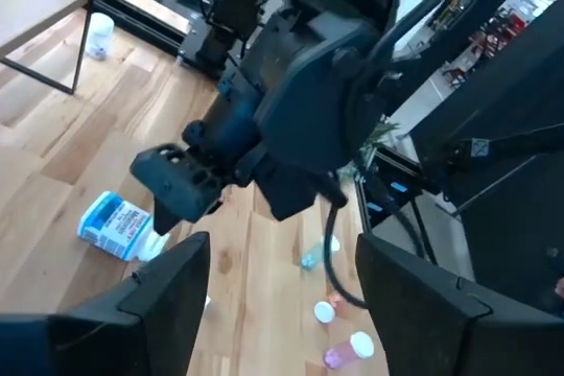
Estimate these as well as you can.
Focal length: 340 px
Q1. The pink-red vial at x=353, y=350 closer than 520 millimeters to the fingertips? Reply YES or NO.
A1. YES

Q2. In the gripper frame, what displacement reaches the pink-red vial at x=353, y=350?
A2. 93 millimeters to the right, 236 millimeters down, 192 millimeters forward

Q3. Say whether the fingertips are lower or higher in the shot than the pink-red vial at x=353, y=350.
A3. higher

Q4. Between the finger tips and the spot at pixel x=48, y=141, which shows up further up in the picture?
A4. the spot at pixel x=48, y=141

